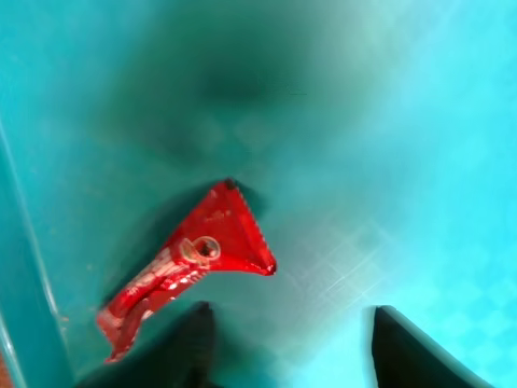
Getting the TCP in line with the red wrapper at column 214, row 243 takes 2.7 cm to the left and 0.4 cm up.
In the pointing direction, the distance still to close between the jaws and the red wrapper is 3.1 cm.
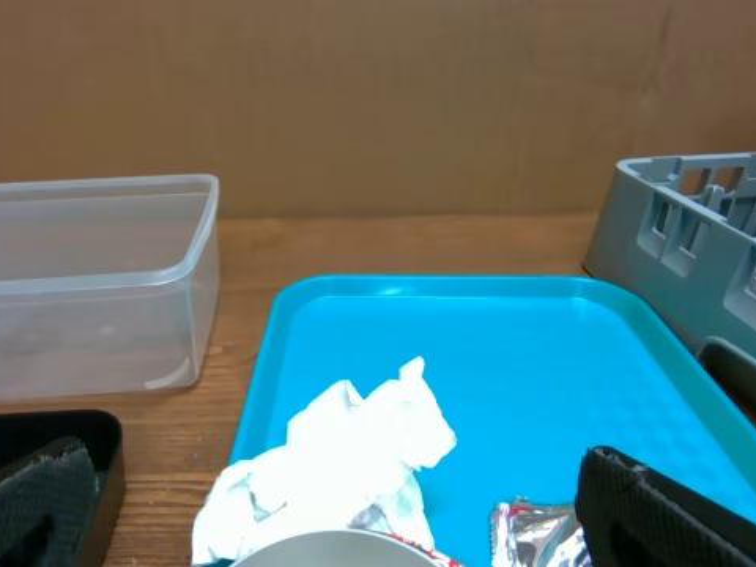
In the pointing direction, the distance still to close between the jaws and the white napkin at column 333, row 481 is 10.4 cm.
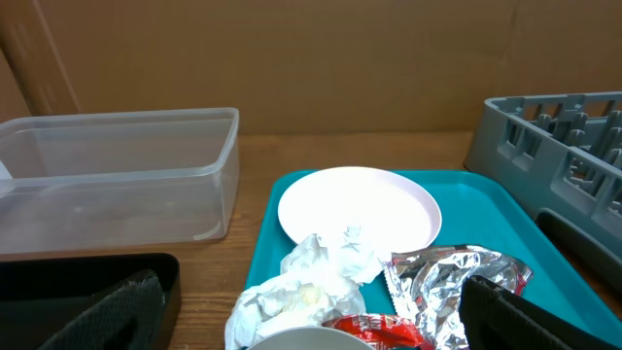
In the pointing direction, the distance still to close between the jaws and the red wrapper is 9.0 cm.
